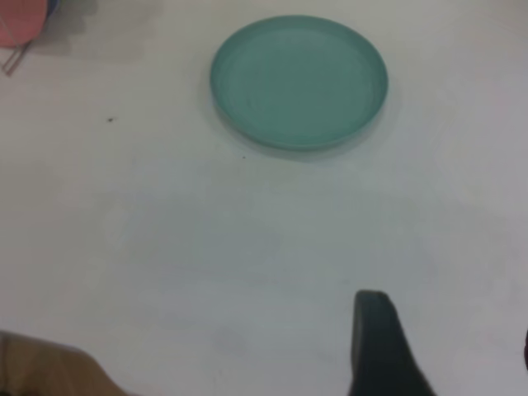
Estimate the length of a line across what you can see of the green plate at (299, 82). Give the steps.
Real size: about 19.5 cm
Edge pixels: (210, 82), (387, 82)
Size in the image = 387 - 210 = 177 px
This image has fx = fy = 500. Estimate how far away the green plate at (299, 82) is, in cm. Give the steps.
Distance = focal length * real size / size in the image = 500 * 19.5 / 177 = 55.1 cm
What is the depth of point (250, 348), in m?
0.423
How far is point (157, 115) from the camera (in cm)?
54.9
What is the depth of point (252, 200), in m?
0.496
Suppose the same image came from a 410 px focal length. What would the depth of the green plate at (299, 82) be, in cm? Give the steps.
Distance = focal length * real size / size in the image = 410 * 19.5 / 177 = 45.2 cm
